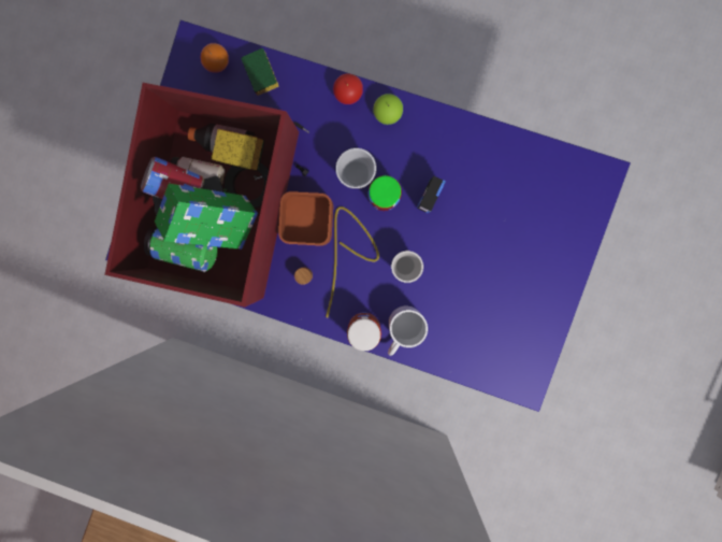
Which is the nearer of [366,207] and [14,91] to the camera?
[366,207]

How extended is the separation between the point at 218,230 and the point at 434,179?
476 millimetres

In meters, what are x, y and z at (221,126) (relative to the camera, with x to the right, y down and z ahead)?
(-0.317, -0.329, 1.360)

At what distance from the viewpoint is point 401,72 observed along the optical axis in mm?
2255

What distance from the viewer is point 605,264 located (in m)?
2.27

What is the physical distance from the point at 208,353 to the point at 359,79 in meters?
1.30

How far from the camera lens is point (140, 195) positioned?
1.29 m

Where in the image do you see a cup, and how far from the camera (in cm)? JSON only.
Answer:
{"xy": [407, 267], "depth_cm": 141.8}

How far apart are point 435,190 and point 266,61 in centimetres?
48.7

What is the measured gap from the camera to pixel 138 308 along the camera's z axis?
2303 millimetres

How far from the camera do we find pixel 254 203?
4.575 feet

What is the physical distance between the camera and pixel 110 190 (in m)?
2.29

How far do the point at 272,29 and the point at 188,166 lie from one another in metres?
1.18

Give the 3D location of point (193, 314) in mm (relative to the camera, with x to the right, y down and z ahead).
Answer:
(-646, 168, 2301)

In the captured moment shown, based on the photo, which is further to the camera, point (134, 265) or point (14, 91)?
point (14, 91)

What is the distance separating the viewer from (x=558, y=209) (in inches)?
55.62

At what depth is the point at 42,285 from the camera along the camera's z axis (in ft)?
7.56

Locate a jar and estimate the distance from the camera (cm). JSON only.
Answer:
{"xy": [363, 331], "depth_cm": 131.6}

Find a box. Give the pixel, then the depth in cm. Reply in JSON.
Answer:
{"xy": [431, 195], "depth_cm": 132.5}

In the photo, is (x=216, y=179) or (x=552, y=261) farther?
(x=552, y=261)
